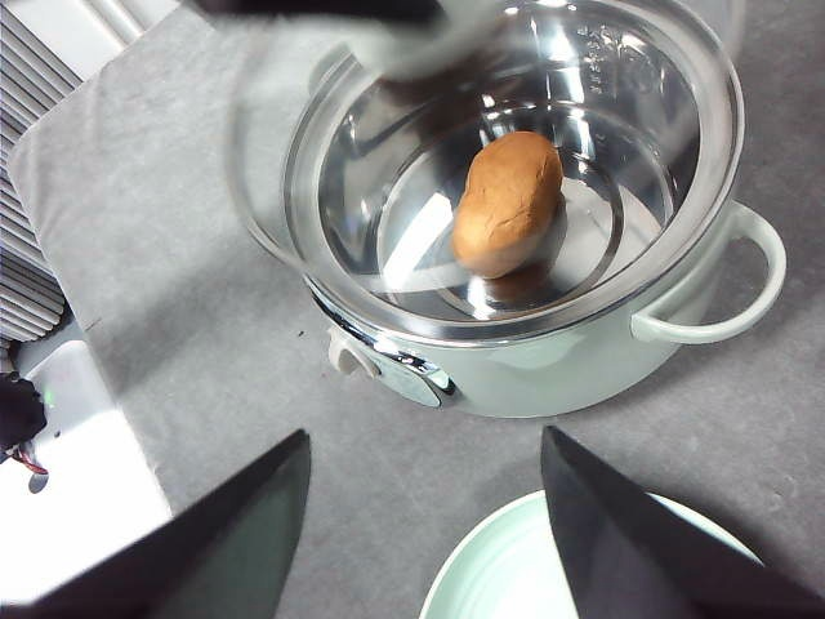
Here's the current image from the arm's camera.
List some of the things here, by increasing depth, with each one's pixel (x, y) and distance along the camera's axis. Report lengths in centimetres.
- brown potato: [509, 199], 32.5 cm
- light green plate: [509, 565], 33.3 cm

